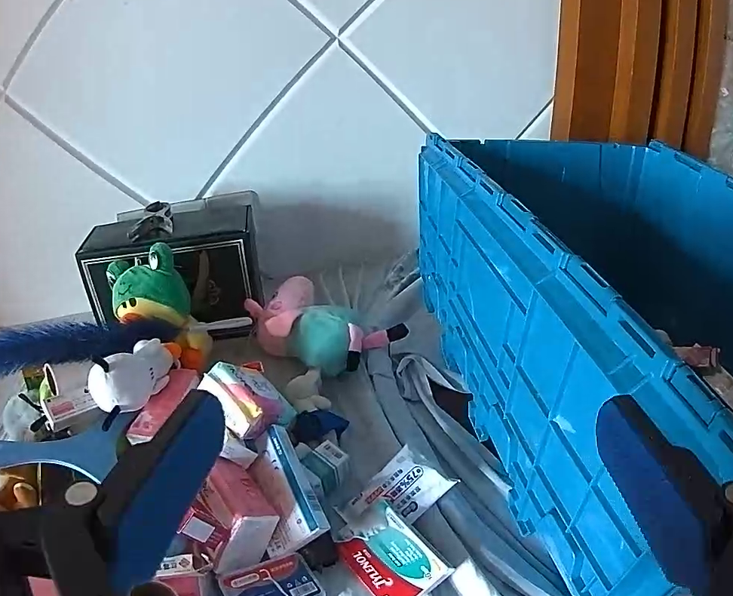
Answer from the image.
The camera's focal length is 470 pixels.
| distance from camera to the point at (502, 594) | 32.4 centimetres |
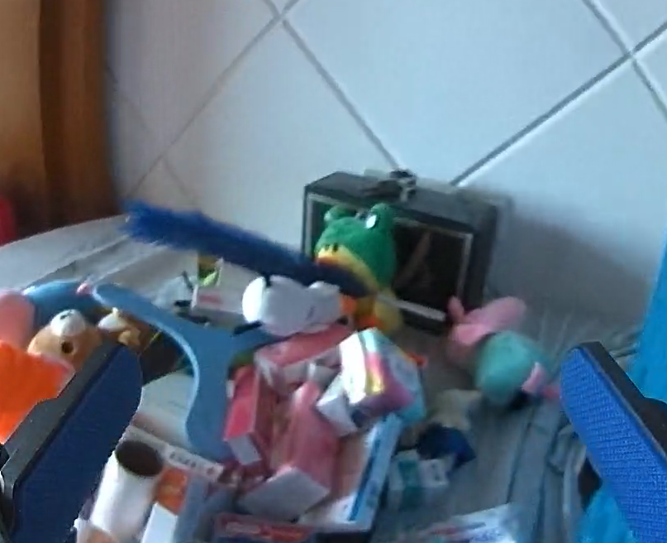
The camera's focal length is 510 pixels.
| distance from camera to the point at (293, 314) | 50.1 centimetres |
